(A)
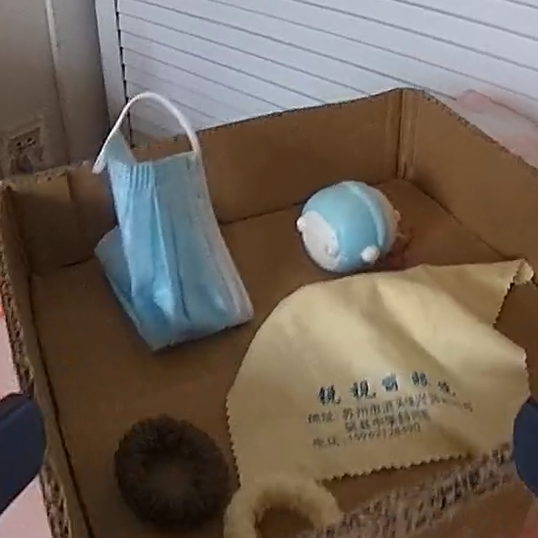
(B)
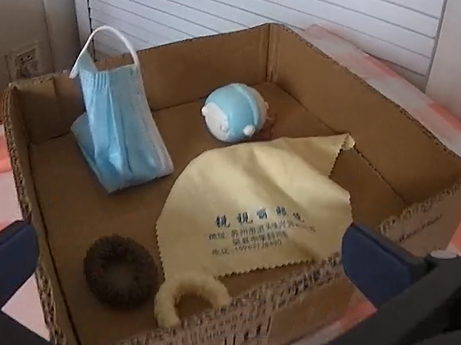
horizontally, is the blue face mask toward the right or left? left
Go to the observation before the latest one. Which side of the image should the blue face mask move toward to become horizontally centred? right
